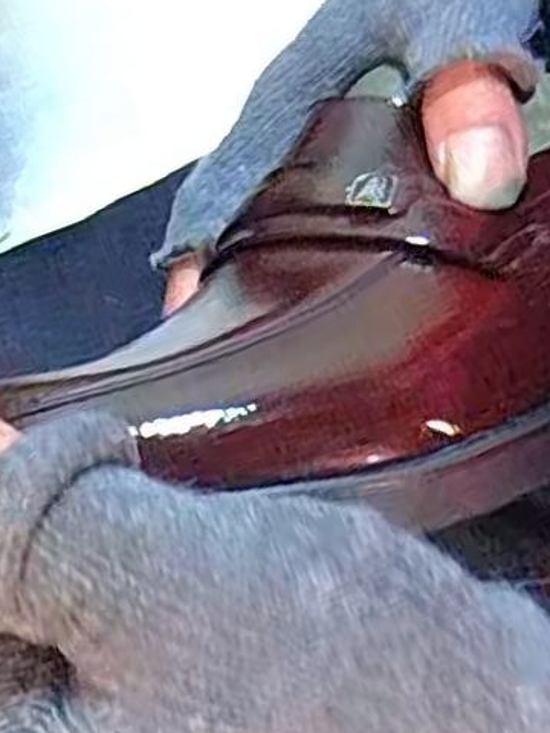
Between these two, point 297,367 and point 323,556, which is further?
point 297,367

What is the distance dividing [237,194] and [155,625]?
0.156 meters

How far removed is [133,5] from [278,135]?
0.314 metres

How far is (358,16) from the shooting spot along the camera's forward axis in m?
0.273

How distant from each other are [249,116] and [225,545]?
0.164 m

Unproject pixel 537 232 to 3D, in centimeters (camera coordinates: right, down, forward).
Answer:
(6.2, -3.2, 23.6)

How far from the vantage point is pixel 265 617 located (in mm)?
144

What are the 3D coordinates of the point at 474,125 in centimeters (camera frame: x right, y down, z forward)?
(4.8, -5.8, 23.7)

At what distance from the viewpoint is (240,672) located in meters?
0.141

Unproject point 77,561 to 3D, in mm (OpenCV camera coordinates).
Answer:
(-28, 27, 140)

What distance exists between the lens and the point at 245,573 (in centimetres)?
14.5

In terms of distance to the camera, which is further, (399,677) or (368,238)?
(368,238)

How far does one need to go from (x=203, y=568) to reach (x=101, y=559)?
14 millimetres

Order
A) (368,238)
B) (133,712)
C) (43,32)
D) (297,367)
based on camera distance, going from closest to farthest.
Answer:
(133,712)
(297,367)
(368,238)
(43,32)

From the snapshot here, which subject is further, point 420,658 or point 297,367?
point 297,367

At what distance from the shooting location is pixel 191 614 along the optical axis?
0.461 ft

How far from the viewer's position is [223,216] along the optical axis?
27.0 cm

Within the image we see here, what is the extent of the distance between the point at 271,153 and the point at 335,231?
5.7 centimetres

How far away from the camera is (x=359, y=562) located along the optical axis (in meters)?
0.154

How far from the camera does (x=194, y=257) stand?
26.7 cm

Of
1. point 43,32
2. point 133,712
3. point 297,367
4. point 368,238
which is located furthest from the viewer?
point 43,32

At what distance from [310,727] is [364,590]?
20 millimetres

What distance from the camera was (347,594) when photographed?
0.150 meters
